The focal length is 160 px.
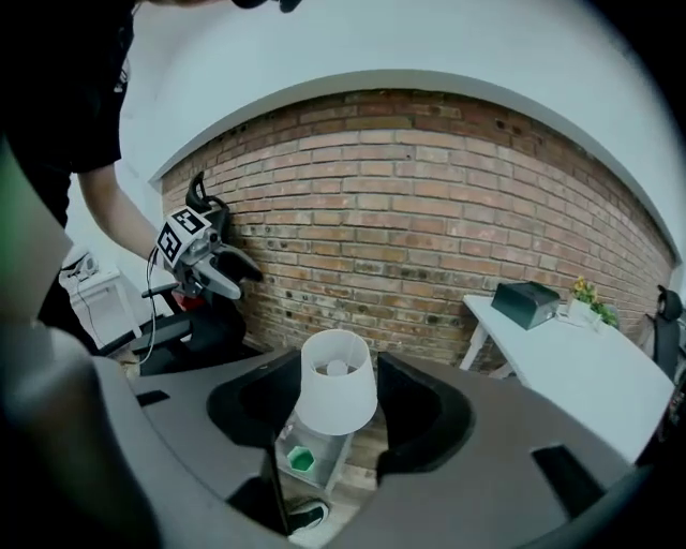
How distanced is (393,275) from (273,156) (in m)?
0.70

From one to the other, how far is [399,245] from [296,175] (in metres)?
0.48

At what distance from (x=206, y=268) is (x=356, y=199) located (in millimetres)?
493

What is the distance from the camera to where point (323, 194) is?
0.57m

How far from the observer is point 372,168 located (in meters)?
0.50

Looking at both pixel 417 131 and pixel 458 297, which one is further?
pixel 458 297

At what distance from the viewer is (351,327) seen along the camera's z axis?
71.5 centimetres

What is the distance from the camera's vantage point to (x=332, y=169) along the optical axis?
21.05 inches

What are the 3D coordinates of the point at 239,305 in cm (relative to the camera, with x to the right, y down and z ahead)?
(-65.1, 20.0, 92.2)

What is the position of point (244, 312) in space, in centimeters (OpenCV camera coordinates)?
(-61.8, 24.8, 92.8)

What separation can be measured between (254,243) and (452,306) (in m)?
0.92

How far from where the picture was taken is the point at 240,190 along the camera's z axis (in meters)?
0.68

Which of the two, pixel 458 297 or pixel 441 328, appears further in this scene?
pixel 441 328

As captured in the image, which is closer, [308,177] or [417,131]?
[417,131]

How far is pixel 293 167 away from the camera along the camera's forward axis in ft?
1.88

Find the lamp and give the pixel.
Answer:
(336, 384)

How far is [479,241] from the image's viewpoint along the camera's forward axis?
0.46 m

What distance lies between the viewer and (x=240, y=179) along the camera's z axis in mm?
657
